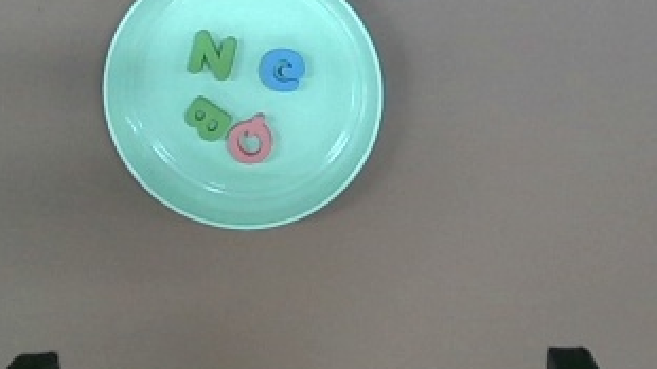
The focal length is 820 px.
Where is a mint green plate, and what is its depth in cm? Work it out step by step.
Position in the image: (223, 177)
Edges: (104, 93), (382, 93)
Apparent size = 382 - 104 = 278 px
True size ~ 19.7 cm
Depth = focal length * true size / apparent size = 820 * 19.7 / 278 = 58.1 cm
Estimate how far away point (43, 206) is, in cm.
62.2
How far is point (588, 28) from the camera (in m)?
0.60
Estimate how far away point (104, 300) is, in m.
0.63
